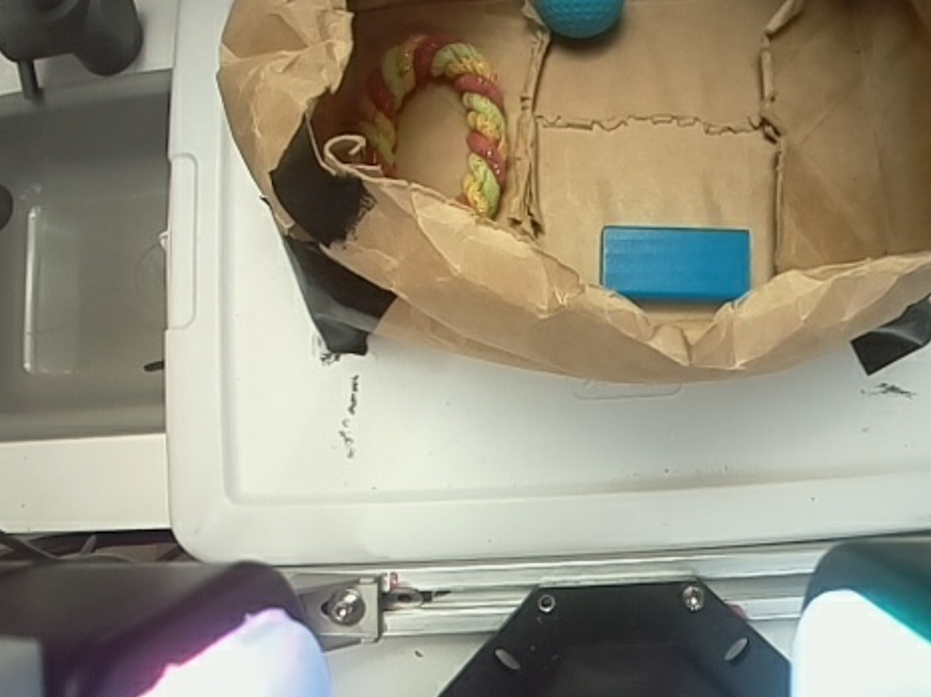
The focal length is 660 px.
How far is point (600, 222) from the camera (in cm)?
29.5
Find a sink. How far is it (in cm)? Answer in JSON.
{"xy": [36, 264], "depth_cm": 34.3}
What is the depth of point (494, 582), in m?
0.287
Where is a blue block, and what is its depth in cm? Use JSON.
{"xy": [674, 264], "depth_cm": 27.8}
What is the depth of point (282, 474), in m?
0.296
